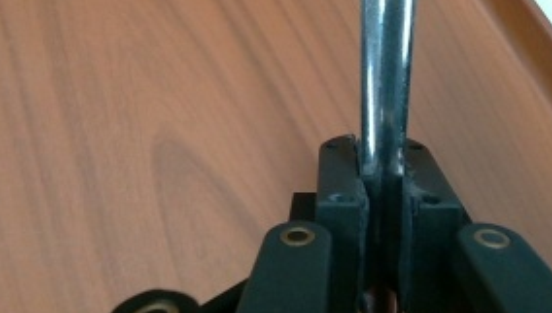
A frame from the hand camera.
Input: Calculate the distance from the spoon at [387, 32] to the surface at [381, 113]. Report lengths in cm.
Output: 1.5 cm
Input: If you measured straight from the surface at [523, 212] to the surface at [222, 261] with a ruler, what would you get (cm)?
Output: 8.6 cm
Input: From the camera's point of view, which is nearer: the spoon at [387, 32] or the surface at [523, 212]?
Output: the spoon at [387, 32]
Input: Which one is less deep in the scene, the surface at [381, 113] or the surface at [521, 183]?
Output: the surface at [381, 113]
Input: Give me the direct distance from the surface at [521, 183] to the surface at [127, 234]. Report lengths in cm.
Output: 11.3 cm
